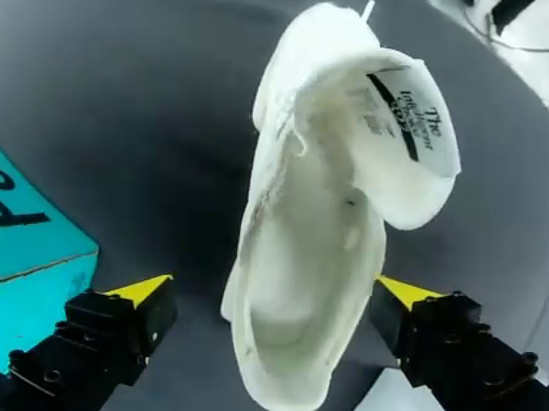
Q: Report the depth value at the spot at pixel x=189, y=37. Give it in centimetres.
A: 21.8 cm
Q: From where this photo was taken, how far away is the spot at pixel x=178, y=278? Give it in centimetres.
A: 22.8 cm
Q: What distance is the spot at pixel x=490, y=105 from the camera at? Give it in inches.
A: 9.1 in
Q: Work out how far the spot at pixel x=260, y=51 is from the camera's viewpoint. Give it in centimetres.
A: 22.1 cm
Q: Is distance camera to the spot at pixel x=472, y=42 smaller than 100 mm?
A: No
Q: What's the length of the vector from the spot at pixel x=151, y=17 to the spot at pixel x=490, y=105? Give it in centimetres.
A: 38.7 cm
